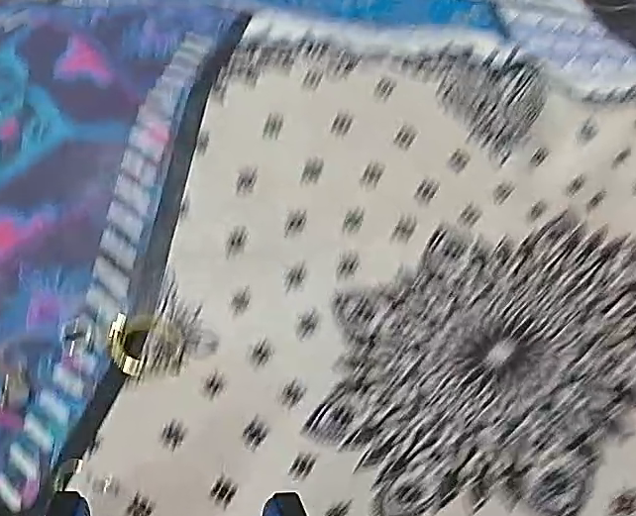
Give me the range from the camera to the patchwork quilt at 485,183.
0.21 metres.
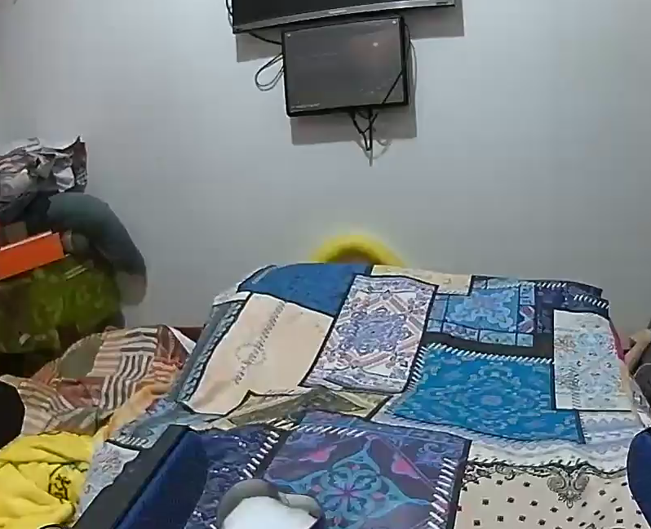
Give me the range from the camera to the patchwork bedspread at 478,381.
0.75 metres.
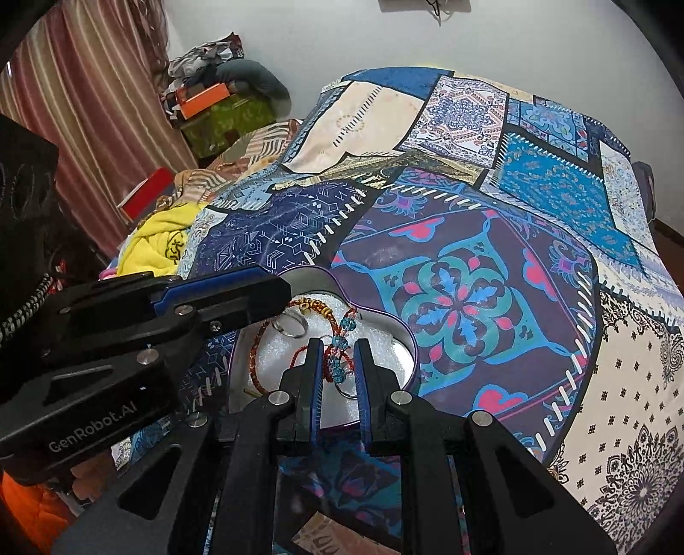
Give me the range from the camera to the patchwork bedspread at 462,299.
0.15 metres.
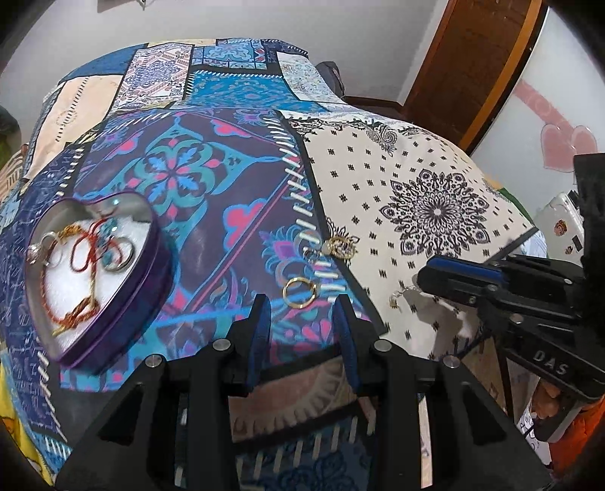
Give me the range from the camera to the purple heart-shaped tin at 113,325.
0.07 metres.
